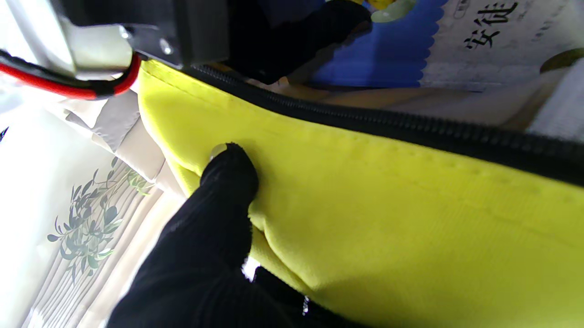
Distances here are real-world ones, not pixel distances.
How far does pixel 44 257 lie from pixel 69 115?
1.427ft

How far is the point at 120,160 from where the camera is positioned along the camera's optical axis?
2.354 feet

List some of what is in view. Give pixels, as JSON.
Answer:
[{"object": "black zipper", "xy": [410, 125]}]

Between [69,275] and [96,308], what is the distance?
0.12 m

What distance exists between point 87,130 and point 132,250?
0.43 m

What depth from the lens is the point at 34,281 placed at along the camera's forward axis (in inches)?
26.20

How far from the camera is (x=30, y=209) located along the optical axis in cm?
72.3

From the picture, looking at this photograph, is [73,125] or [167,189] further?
[73,125]

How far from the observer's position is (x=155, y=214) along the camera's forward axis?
617 mm

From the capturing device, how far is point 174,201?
61.2 centimetres

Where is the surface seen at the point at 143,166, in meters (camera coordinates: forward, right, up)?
(0.679, -0.369, 0.006)

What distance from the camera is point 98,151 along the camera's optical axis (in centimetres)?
74.4

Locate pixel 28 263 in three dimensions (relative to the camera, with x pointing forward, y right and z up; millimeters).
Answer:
(681, -701, -264)

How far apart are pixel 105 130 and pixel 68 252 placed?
362 mm

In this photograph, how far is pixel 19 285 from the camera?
668mm

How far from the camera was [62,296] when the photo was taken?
636 millimetres
